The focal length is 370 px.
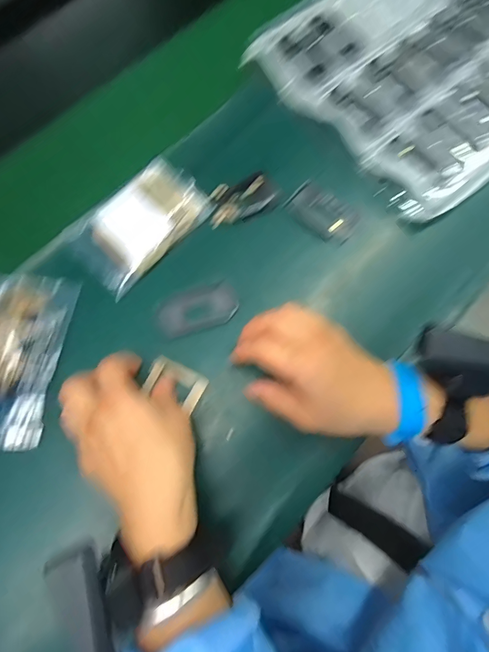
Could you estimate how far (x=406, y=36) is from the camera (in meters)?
0.455

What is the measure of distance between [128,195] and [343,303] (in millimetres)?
244

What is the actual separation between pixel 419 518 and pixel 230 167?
0.429 meters

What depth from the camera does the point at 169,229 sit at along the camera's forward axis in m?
0.373

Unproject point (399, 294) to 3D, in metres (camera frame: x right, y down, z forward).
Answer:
(0.157, -0.032, 0.373)

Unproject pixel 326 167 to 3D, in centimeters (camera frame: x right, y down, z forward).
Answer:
(9.5, -18.4, 42.7)

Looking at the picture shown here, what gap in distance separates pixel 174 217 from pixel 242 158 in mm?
130

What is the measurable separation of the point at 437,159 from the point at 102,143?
379mm

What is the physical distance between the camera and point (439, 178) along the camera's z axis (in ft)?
1.313

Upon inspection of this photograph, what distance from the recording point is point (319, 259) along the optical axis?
0.386m

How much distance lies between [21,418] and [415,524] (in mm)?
373

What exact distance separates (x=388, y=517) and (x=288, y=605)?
0.142m

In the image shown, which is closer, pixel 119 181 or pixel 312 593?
pixel 312 593

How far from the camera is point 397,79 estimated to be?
43.8 centimetres

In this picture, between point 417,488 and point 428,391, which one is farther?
point 417,488

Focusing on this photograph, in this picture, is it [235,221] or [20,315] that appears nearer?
[20,315]

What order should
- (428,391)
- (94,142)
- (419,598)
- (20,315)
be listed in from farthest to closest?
(94,142) > (20,315) > (428,391) > (419,598)

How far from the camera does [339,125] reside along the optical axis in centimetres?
40.4

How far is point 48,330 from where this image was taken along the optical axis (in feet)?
1.136

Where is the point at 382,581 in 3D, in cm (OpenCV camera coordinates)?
(12.5, 23.3, 33.6)

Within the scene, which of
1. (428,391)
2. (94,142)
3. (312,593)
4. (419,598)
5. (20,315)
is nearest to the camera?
(419,598)

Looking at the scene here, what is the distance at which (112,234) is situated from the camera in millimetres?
363

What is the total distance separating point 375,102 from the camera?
424 millimetres
